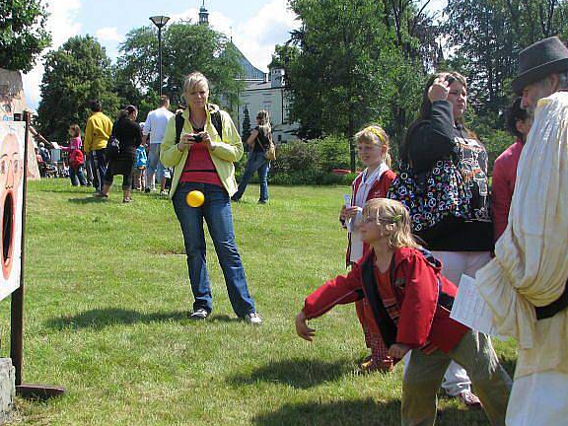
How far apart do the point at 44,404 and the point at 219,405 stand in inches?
44.3

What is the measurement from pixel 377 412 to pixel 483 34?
6469 cm

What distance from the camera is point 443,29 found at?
216 ft

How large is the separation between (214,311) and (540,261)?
4686 mm

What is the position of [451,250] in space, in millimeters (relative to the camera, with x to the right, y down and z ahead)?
(1053, 241, 4408)

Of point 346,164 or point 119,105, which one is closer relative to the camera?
point 346,164

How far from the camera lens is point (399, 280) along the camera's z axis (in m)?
3.50

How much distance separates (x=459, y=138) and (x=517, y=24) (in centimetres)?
5004

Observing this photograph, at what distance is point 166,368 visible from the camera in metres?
5.08

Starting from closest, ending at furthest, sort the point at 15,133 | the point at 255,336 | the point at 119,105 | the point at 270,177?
1. the point at 15,133
2. the point at 255,336
3. the point at 270,177
4. the point at 119,105

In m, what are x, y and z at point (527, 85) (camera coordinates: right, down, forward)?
(1.05, -0.55, 3.07)

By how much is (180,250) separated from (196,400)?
663cm

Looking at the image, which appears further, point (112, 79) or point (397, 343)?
point (112, 79)

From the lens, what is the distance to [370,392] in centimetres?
470

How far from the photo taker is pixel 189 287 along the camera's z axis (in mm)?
7941

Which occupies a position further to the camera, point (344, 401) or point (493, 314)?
point (344, 401)

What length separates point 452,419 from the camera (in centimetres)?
429

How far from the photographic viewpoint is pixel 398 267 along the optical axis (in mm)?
3508

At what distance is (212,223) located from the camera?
6.37 m

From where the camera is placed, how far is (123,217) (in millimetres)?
12855

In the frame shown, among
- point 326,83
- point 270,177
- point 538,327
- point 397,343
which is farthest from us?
point 326,83

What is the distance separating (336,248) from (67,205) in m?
5.43

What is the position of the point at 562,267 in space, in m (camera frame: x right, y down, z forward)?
(0.99, 0.20, 2.50)
